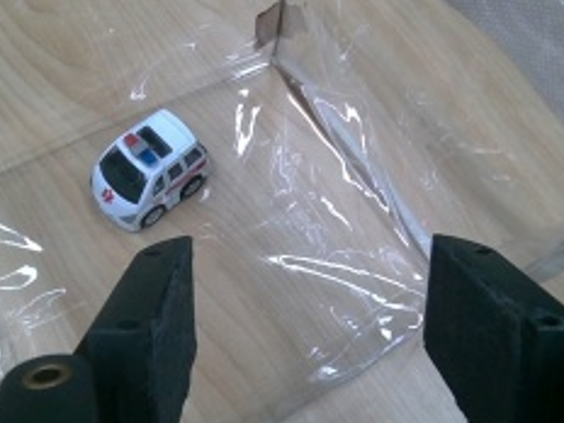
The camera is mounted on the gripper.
What is the distance between the bag at (504,81) and the white toy car at (151,168), measured point to point? No need to be exact.
Looks like 10 inches.
I'm wondering whether the white toy car is less wide than 4.5 inches. (yes/no)
yes
closest to cam between the bag and the white toy car?
The white toy car is closer to the camera.
